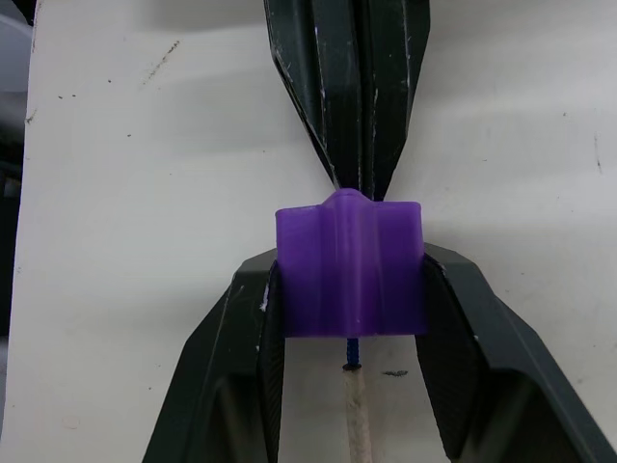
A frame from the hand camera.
From this vantage point, how far off is the purple block located at (350,265)?
(A) 2 centimeters
(B) 4 centimeters
(C) 8 centimeters
(D) 15 centimeters

C

distance the spot at (495,250) and the spot at (175,238)
(A) 17 centimeters
(B) 9 centimeters
(C) 35 centimeters
(D) 70 centimeters

B

What's the range from the camera to the spot at (495,250)?
(A) 19 centimeters
(B) 10 centimeters

B

